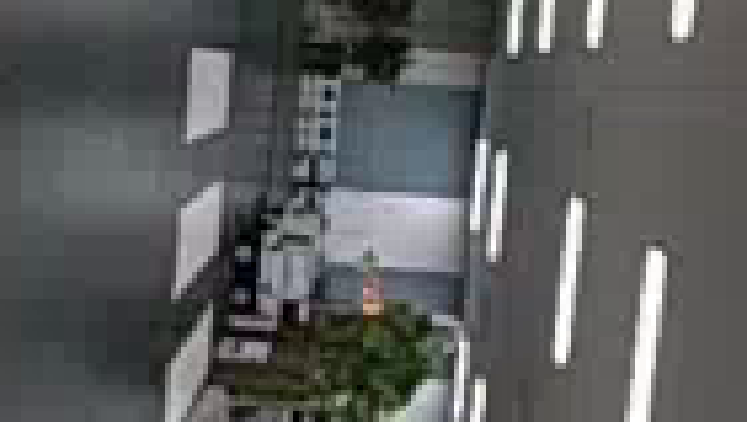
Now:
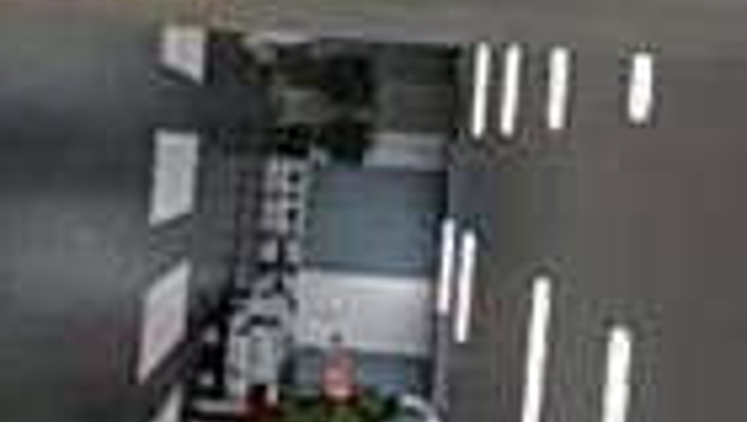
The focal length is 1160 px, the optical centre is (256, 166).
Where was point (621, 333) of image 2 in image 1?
[657, 255]
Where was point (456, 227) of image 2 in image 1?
[489, 146]
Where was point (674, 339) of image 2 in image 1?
[712, 261]
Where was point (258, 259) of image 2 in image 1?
[292, 177]
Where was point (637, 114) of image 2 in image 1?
[679, 34]
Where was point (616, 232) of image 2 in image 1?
[654, 153]
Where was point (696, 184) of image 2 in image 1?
[738, 106]
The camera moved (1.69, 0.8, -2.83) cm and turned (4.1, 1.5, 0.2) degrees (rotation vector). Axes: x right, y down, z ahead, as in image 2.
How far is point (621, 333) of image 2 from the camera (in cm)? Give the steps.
Same point in image 1: (657, 255)
Lens distortion: small
With the camera's turn undone = (657, 255) rotated by (-4.1, -1.5, -0.2) degrees = (627, 337)
Disparity in x = 627 - 621 = 6 px, too small to triangulate
Depth ≈ 634.7 cm
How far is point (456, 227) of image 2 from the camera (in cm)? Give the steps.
Same point in image 1: (489, 146)
Lens distortion: small
With the camera's turn undone = (489, 146) rotated by (-4.1, -1.5, -0.2) degrees = (458, 228)
Disparity in x = 458 - 456 = 2 px, too small to triangulate
Depth ≈ 1048.5 cm
